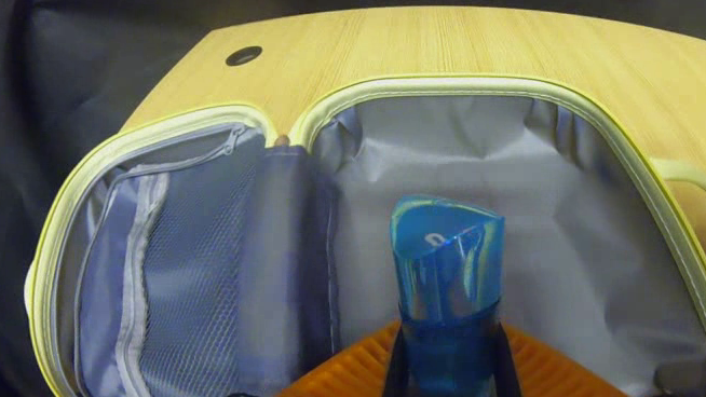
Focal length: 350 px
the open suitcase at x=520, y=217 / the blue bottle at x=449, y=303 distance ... 15.4 centimeters
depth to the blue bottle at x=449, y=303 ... 10.5 centimeters
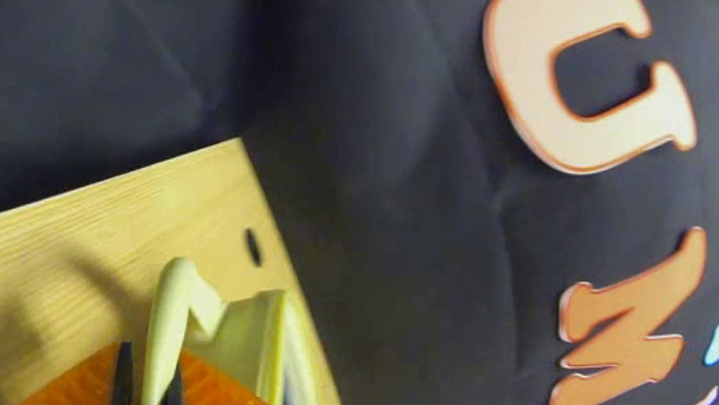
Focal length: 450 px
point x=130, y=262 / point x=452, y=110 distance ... 49.0 centimeters
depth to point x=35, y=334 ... 15.1 centimeters
